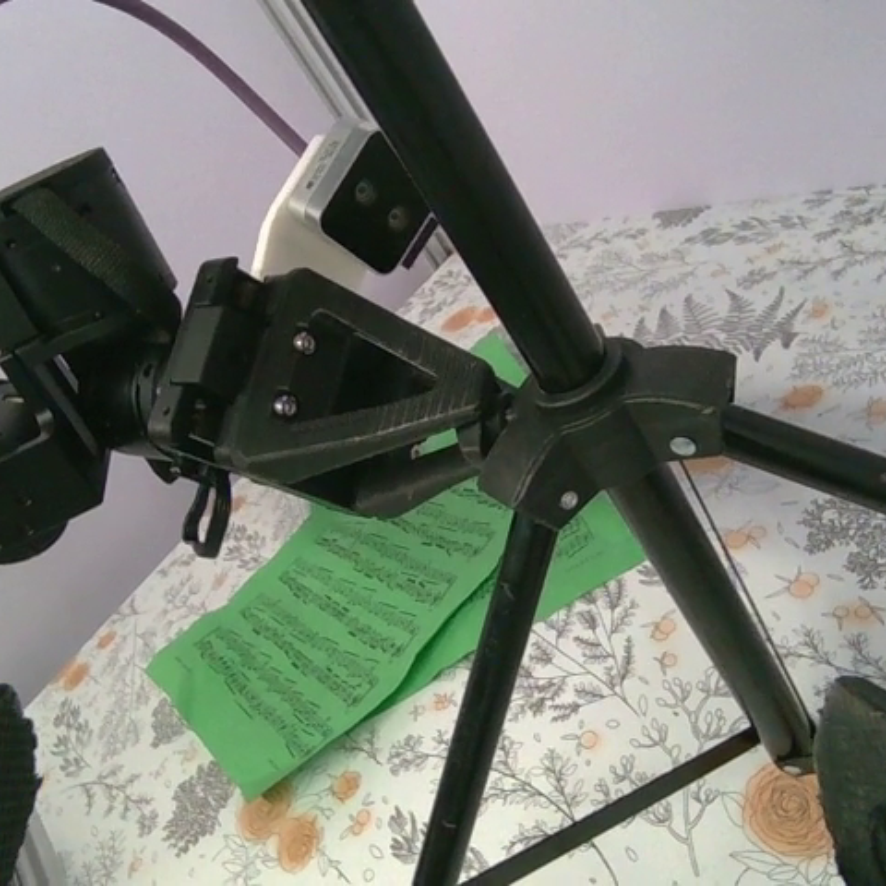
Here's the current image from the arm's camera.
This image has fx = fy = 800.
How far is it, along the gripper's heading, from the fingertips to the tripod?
approx. 10.7cm

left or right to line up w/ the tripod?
right

